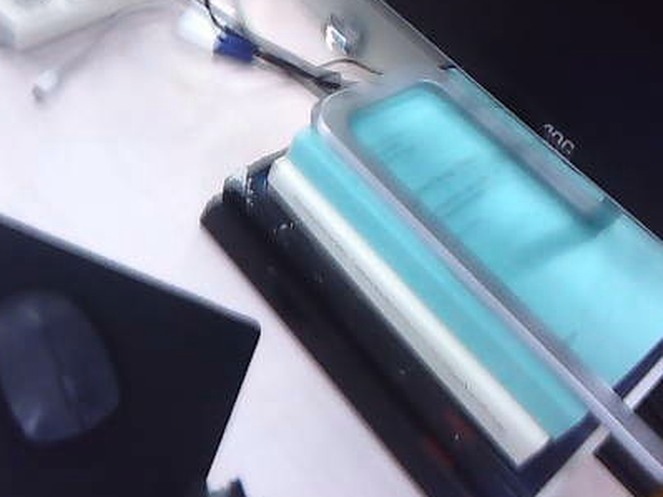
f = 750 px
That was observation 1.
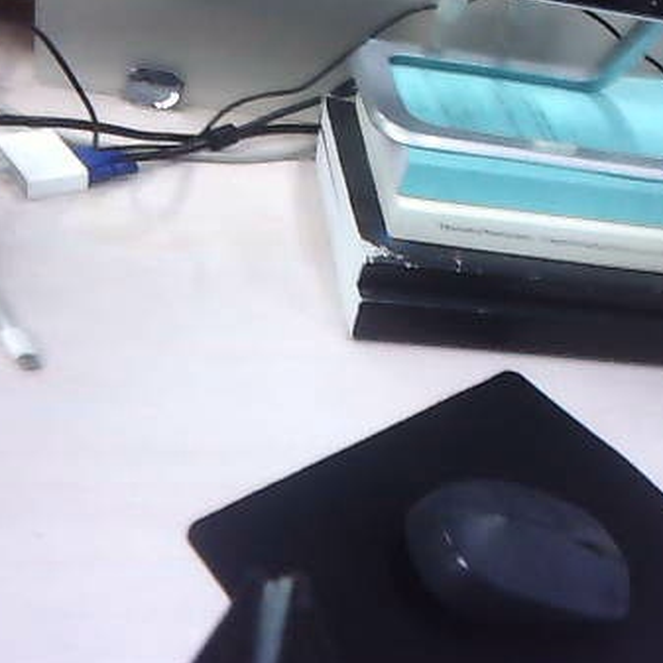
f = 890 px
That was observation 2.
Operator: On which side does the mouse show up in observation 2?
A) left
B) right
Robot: B) right
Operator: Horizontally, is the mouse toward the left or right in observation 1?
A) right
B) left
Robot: B) left
